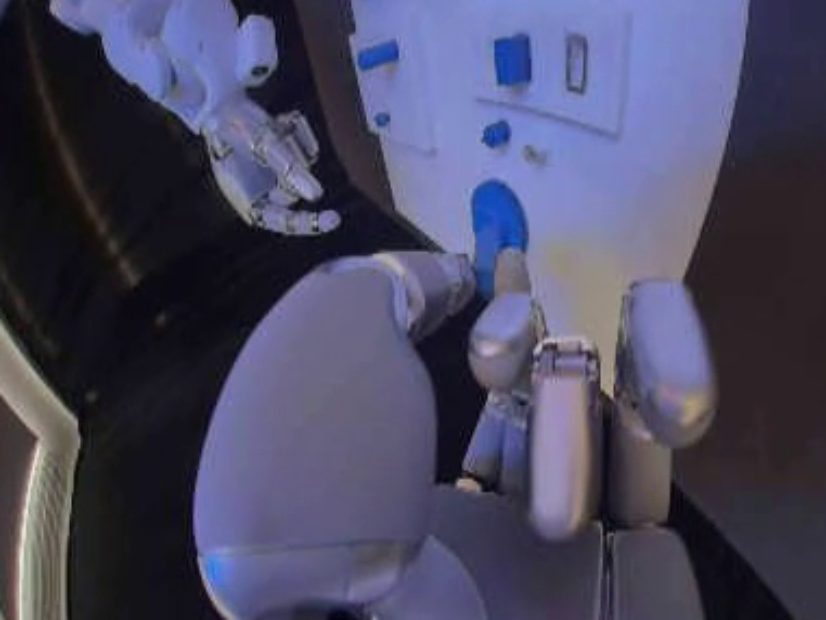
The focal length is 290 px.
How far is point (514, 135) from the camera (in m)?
0.187
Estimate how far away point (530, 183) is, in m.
0.199
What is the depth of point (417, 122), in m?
0.272
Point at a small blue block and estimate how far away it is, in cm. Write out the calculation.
Location: (512, 57)
Edge pixels: (512, 37), (512, 85)
Size in pixels = 85 - 37 = 48 px
Physical size ≈ 2.2 cm
Distance from the camera = focal length · physical size / size in pixels = 290 · 2.2 / 48 = 13.3 cm
